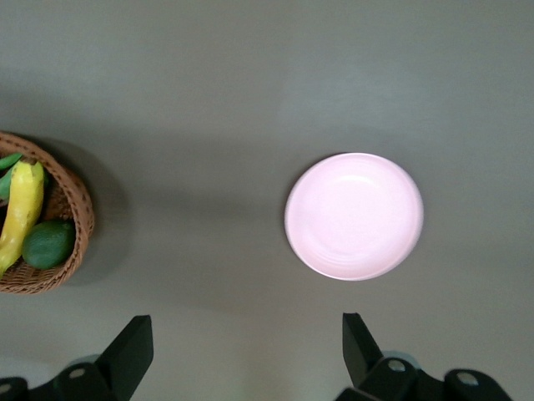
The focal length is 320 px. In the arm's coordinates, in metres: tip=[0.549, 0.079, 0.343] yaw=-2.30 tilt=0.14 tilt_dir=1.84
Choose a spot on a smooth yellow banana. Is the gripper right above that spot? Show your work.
Smooth yellow banana: at (27, 185)
Going straight down, the gripper lands at: (276, 188)
Gap right in the image ≈ -0.333 m
Gap up in the image ≈ 0.022 m
Image right, in the arm's axes = (cos(yaw), sin(yaw)) = (cos(-2.30), sin(-2.30)) = (-0.666, -0.746)
Image up, in the arm's axes = (-sin(yaw), cos(yaw)) = (0.746, -0.666)
Move = gap right × image right + gap up × image up = -0.333 × (-0.666, -0.746) + 0.022 × (0.746, -0.666) = (0.238, 0.234) m
New position = tip + move = (0.549, 0.079) + (0.238, 0.234) = (0.787, 0.313) m
Length of the move = √(0.238² + 0.234²) = 0.334 m
Lined up (within 0.02 m)? 0.334 ≥ 0.02, so no
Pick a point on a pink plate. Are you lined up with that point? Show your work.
Pink plate: at (355, 206)
Going straight down, the gripper lands at: (276, 188)
Gap right in the image ≈ 0.120 m
Gap up in the image ≈ -0.027 m
Image right, in the arm's axes = (cos(yaw), sin(yaw)) = (cos(-2.30), sin(-2.30)) = (-0.666, -0.746)
Image up, in the arm's axes = (-sin(yaw), cos(yaw)) = (0.746, -0.666)
Move = gap right × image right + gap up × image up = 0.120 × (-0.666, -0.746) + (-0.027) × (0.746, -0.666) = (-0.100, -0.072) m
New position = tip + move = (0.549, 0.079) + (-0.100, -0.072) = (0.449, 0.007) m
Length of the move = √((-0.100)² + (-0.072)²) = 0.123 m
Lined up (within 0.02 m)? 0.123 ≥ 0.02, so no
